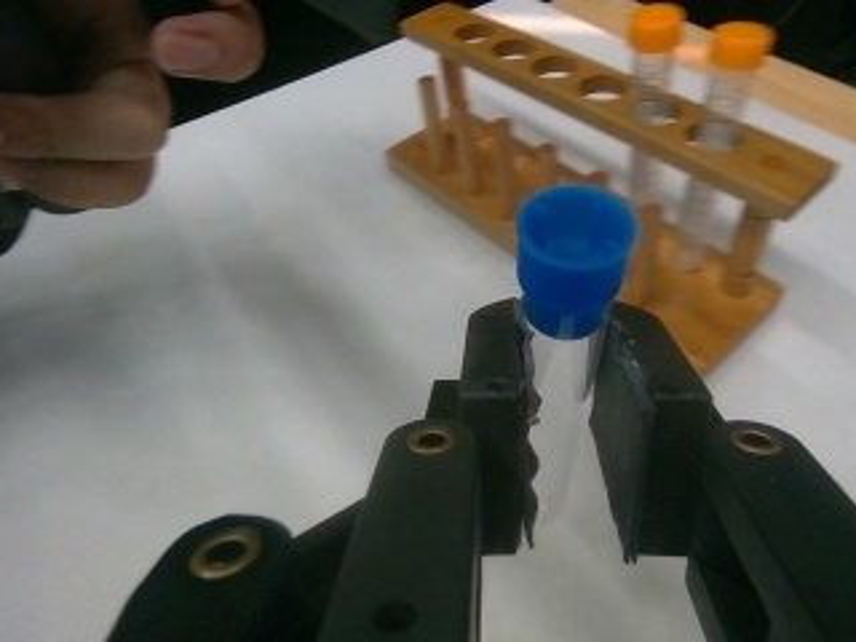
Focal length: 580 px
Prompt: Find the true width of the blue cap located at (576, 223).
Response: 1.3 centimetres

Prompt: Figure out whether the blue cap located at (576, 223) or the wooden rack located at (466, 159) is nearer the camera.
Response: the blue cap

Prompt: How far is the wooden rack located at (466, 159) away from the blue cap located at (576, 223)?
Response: 26.4 centimetres

